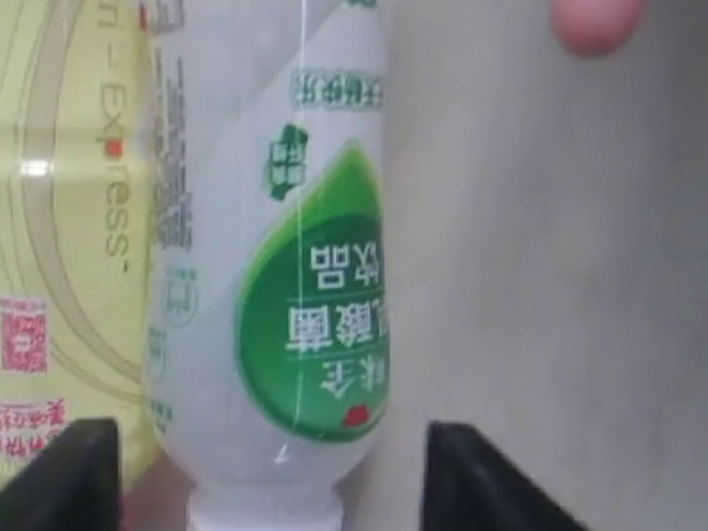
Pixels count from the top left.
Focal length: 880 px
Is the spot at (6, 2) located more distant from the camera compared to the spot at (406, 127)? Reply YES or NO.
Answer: NO
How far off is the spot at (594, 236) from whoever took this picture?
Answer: 23.0 cm
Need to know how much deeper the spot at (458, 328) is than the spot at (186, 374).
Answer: 4.3 cm
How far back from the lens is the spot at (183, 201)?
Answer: 19.9 cm
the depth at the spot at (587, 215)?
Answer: 23.0 cm
